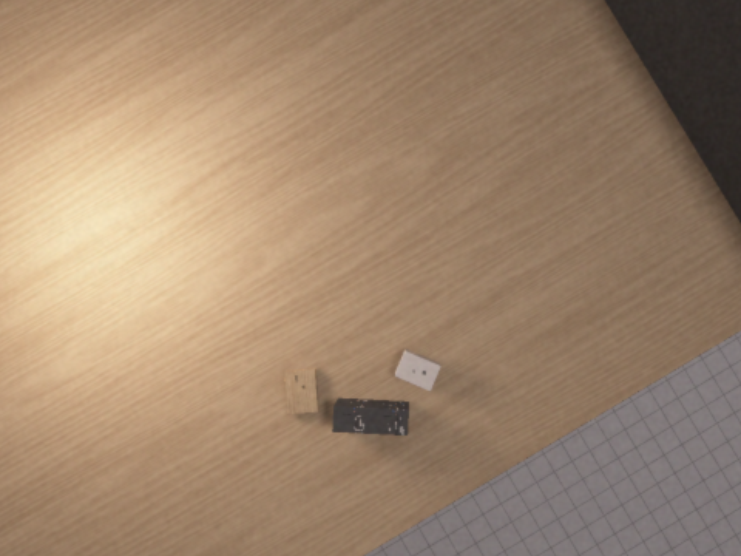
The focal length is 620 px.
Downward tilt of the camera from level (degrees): 87
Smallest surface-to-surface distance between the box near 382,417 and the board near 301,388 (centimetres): 3.0
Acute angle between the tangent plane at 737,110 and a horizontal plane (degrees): 90
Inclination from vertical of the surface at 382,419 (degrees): 90
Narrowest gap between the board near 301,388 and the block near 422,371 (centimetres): 13.0
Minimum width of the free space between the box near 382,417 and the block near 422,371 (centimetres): 3.5
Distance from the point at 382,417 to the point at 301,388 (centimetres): 14.8
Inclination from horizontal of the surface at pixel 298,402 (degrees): 0
